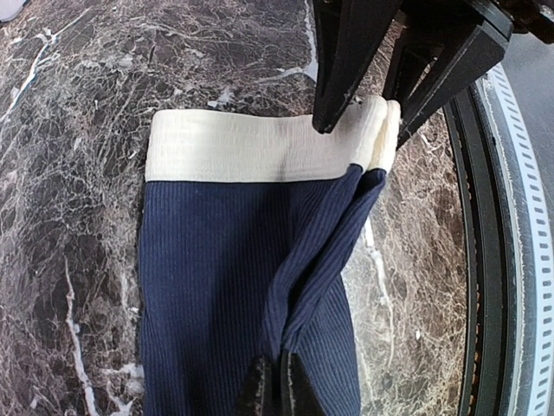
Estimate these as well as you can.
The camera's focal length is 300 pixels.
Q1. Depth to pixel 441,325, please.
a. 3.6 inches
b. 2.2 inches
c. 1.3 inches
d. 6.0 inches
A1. d. 6.0 inches

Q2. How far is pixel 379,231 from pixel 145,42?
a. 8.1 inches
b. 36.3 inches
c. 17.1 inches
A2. a. 8.1 inches

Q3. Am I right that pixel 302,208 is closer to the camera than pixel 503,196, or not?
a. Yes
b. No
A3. a. Yes

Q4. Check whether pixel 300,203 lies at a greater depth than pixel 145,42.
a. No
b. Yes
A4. a. No

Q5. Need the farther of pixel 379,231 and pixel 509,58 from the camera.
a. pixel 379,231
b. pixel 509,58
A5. b. pixel 509,58

